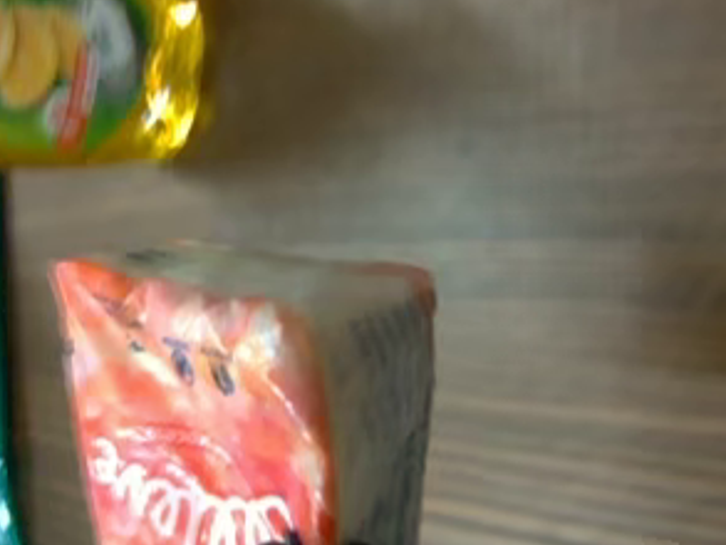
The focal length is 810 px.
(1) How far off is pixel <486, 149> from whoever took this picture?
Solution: I'd say 18.2 centimeters.
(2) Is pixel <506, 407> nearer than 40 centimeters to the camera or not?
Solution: yes
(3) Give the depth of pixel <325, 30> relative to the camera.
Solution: The depth is 21.0 centimeters.
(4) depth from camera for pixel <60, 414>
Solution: 30.9 centimeters, roughly.
